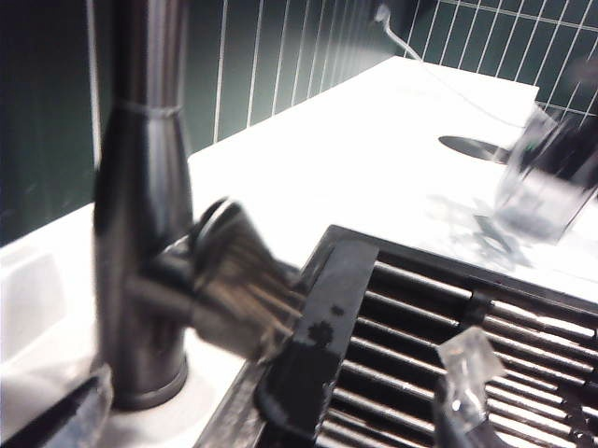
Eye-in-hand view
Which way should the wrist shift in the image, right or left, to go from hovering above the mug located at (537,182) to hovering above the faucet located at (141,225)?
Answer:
Left
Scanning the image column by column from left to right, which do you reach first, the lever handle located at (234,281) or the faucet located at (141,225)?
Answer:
The faucet
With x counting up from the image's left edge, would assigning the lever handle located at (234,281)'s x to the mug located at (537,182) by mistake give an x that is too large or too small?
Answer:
Too small
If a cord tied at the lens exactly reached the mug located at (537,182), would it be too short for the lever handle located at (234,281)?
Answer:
No
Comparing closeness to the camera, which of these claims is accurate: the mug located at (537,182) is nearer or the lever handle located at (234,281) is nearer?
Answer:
The lever handle is nearer
